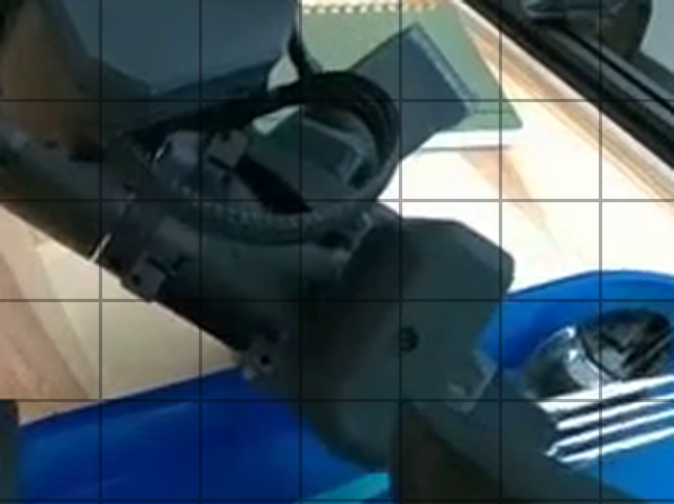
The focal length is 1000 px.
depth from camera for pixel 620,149 The depth is 55.5 cm.
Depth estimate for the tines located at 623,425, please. That's 40.6 cm.
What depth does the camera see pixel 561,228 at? That's 49.8 cm.
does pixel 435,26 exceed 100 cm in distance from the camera No.
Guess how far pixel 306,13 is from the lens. Roughly 60.1 cm.
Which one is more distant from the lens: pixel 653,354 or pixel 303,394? Pixel 653,354, it's more distant.
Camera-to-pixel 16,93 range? Somewhere near 25.3 cm.
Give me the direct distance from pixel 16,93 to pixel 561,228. Somewhere around 30.8 cm.
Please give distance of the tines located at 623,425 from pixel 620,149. approx 19.3 cm
